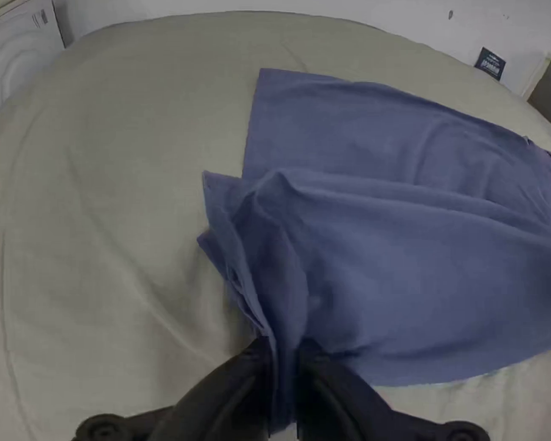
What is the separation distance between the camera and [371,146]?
0.662ft

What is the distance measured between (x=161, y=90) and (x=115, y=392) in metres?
0.300

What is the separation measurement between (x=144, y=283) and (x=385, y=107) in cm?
28.1

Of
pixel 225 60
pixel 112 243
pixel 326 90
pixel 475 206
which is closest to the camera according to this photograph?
pixel 112 243

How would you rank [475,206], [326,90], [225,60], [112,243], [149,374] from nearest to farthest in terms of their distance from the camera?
[149,374]
[112,243]
[475,206]
[326,90]
[225,60]

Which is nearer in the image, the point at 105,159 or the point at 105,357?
the point at 105,357

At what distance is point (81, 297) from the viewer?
12.1cm

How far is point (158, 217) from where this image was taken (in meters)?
0.153

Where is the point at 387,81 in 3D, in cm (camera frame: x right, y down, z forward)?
(16.8, -21.9, 30.6)

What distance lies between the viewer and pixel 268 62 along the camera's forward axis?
29.8cm

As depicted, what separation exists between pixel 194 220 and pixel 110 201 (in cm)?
7.6

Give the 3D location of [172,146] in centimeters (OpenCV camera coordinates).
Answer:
(-8.8, -6.4, 18.9)

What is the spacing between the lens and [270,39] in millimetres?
375

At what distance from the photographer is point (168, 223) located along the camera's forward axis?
0.494 ft

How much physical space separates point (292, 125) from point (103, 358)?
0.233m

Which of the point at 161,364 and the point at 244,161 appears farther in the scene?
the point at 244,161

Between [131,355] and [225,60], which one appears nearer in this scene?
[131,355]

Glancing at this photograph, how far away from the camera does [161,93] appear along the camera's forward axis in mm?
241

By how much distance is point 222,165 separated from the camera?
0.589 feet

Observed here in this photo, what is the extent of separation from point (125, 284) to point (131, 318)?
2.3 centimetres

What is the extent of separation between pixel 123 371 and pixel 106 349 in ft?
0.058

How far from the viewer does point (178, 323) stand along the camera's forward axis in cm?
12.0

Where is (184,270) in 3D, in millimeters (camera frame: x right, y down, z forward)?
(-55, 29, 135)
